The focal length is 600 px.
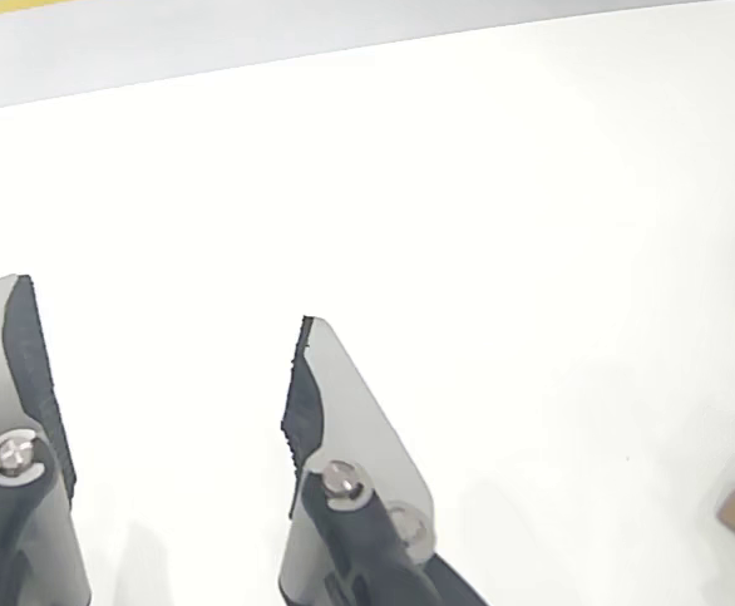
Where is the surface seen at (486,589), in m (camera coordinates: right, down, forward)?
(0.039, 0.095, 0.212)

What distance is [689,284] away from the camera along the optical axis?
310 millimetres

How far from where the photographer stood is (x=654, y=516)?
24.0 centimetres

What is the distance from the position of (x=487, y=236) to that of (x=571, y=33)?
7.24 inches

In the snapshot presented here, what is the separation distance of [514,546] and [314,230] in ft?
0.509

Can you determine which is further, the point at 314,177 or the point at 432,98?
the point at 432,98

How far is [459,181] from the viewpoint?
0.326 meters

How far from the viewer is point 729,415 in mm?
272

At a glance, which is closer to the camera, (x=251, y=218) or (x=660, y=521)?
(x=660, y=521)

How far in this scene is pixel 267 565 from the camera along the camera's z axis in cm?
20.0

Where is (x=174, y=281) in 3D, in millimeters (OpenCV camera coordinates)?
(-84, -10, 261)

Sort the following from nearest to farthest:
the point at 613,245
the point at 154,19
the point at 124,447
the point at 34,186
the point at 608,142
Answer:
1. the point at 124,447
2. the point at 34,186
3. the point at 613,245
4. the point at 608,142
5. the point at 154,19

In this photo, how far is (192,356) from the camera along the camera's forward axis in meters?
0.241

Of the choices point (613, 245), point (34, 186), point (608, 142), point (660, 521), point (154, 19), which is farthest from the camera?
point (154, 19)

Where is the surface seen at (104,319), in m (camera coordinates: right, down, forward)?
(-0.110, 0.006, 0.242)

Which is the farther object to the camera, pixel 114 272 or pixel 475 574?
pixel 114 272

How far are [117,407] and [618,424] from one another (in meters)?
0.192

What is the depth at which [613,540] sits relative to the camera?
0.232 meters

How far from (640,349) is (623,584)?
0.098 m

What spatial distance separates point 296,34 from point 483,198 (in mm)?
1400

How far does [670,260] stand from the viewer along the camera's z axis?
31.6 centimetres

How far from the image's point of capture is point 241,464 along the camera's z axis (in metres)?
0.219

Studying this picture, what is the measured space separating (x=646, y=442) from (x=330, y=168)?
0.180 meters
